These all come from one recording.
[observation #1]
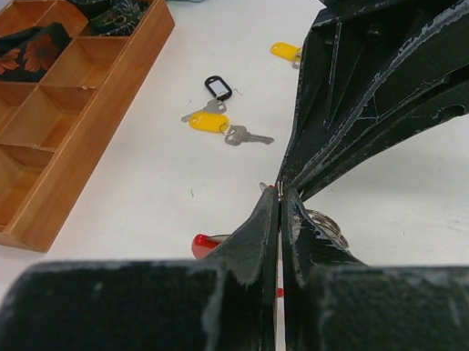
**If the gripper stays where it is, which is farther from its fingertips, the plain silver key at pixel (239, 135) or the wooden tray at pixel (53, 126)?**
The wooden tray.

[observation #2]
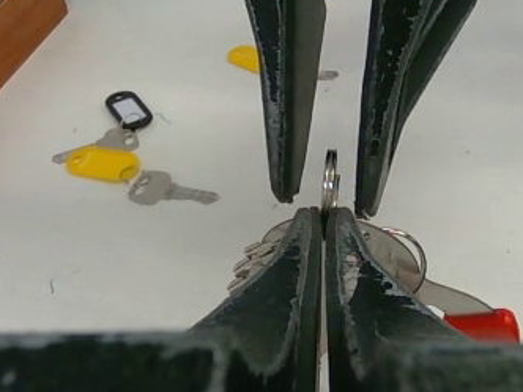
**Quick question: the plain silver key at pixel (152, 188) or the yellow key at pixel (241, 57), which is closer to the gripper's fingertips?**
The plain silver key.

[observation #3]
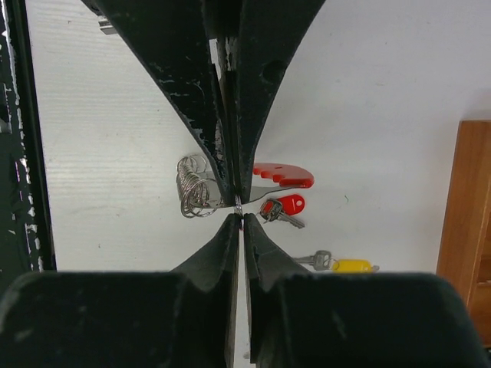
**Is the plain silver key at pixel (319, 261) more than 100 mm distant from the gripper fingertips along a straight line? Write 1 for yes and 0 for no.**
1

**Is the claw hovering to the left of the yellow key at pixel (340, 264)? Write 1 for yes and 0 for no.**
1

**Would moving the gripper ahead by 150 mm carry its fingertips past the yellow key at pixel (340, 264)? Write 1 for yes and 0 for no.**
1

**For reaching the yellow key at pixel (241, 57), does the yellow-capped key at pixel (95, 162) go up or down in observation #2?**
Up.

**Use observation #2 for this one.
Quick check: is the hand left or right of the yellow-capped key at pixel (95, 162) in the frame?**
Right.

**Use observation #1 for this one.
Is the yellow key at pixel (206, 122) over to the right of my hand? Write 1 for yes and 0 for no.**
0

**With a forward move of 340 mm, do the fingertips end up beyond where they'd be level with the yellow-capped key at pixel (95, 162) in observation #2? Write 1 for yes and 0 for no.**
1

